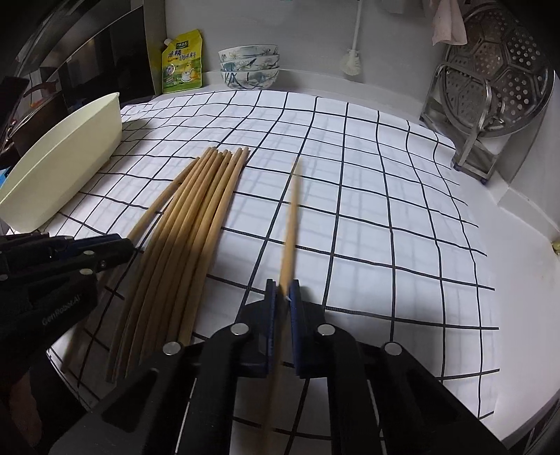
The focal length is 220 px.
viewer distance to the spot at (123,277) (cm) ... 12.5
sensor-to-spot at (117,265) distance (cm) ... 11.7
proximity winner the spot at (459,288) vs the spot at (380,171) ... spot at (459,288)
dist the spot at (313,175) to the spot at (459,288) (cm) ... 16.8
